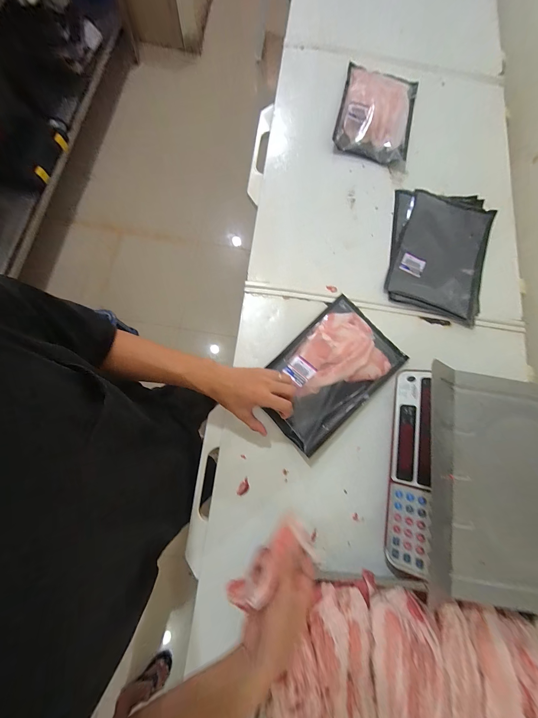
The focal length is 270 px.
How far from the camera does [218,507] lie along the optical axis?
501mm

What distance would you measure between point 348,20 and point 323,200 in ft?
3.034

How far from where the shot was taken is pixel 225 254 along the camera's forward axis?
199.2 cm

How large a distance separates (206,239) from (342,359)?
1710 millimetres

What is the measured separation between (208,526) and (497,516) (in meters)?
0.484

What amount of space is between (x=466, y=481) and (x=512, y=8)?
1.829 m

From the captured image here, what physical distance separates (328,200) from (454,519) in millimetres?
689

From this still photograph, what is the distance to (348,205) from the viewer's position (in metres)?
0.643

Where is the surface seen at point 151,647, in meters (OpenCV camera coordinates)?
(-0.185, 0.453, 0.416)

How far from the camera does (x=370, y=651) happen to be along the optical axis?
1.260 ft

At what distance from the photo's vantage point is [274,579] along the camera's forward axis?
346mm

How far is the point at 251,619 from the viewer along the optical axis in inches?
13.37

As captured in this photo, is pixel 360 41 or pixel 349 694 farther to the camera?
pixel 360 41

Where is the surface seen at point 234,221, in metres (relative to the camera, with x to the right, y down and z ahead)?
(-0.232, -0.936, 1.810)

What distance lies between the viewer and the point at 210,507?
1.654 ft

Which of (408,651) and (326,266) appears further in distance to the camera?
(326,266)

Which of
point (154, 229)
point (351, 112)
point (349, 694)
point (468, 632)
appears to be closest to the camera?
point (349, 694)

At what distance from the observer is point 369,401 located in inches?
21.23

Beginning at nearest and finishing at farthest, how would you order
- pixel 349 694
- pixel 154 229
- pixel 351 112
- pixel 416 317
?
pixel 349 694
pixel 416 317
pixel 351 112
pixel 154 229

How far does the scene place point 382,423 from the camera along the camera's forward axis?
519 millimetres

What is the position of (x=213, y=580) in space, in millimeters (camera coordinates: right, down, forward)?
(-99, 393, 470)

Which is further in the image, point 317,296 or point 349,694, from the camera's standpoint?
point 317,296

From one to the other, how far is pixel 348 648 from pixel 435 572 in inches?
6.75
